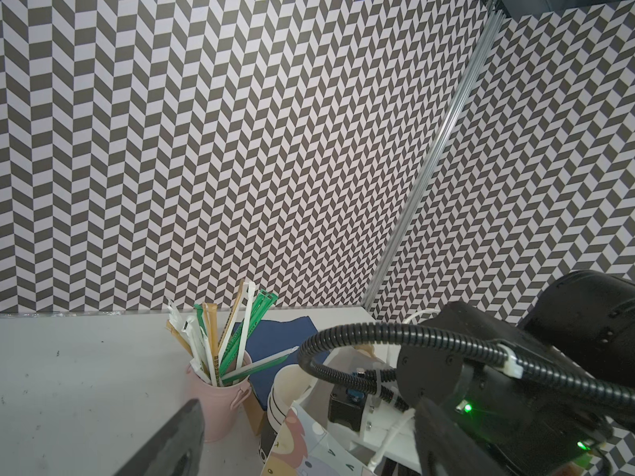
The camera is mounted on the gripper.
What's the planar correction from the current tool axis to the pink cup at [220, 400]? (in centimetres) Left 11.3cm / down 27.3cm
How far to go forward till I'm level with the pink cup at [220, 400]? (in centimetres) About 20.1cm
